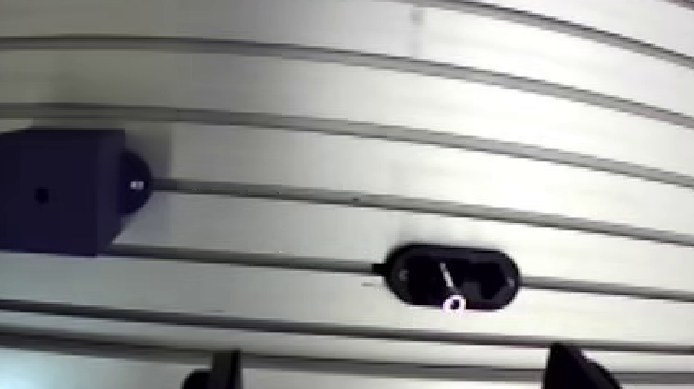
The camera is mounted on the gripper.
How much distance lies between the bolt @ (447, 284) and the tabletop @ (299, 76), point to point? About 17.8 cm.
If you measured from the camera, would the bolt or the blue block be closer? The blue block.
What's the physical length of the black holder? About 11.1 cm.
